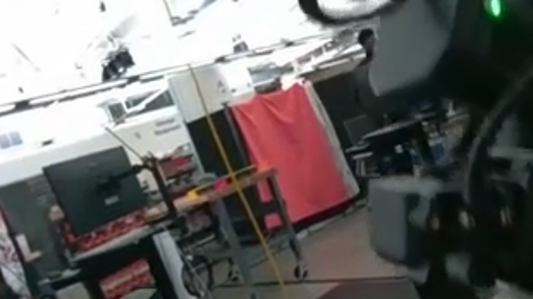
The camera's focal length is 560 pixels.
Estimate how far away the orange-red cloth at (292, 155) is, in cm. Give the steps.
True size: about 123.4 cm
Edges: (265, 95), (318, 212)
Size in pixels = sqrt((318 - 265)^2 + (212 - 95)^2) = 128 px
Distance = focal length * true size / size in pixels = 560 * 123.4 / 128 = 539.9 cm
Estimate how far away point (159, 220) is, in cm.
356.3
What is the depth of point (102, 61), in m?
4.934
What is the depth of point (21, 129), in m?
4.650
